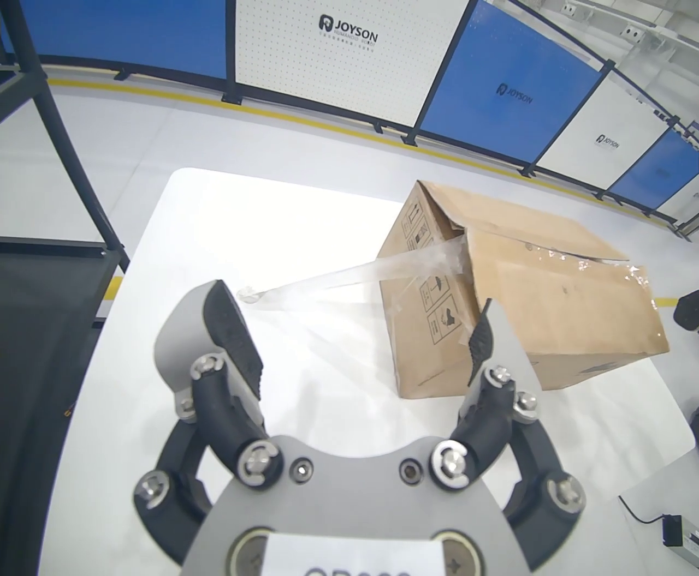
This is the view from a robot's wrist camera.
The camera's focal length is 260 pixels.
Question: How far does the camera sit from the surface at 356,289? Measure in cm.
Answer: Roughly 41.1 centimeters.

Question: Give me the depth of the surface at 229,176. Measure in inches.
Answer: Roughly 18.7 inches.

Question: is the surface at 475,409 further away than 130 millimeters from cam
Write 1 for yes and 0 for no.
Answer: 0

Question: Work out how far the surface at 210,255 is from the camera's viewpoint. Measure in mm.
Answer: Roughly 369 millimeters.

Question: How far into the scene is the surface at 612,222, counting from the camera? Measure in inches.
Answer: Roughly 114.8 inches.

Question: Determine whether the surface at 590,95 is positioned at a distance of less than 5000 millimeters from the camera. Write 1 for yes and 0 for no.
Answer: 1

